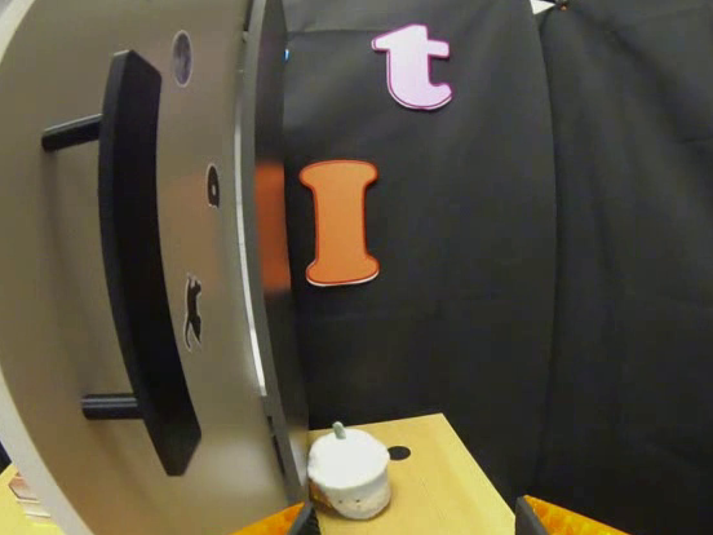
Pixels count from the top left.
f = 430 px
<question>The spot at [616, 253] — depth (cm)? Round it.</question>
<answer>35 centimeters</answer>
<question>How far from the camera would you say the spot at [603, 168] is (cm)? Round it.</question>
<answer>36 centimeters</answer>
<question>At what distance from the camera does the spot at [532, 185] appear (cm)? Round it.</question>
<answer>41 centimeters</answer>
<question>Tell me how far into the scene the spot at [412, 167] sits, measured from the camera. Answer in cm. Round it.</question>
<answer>39 centimeters</answer>
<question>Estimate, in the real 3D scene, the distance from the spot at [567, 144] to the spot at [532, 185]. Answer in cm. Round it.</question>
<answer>7 centimeters</answer>
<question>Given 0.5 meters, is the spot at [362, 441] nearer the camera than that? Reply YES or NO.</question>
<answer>YES</answer>
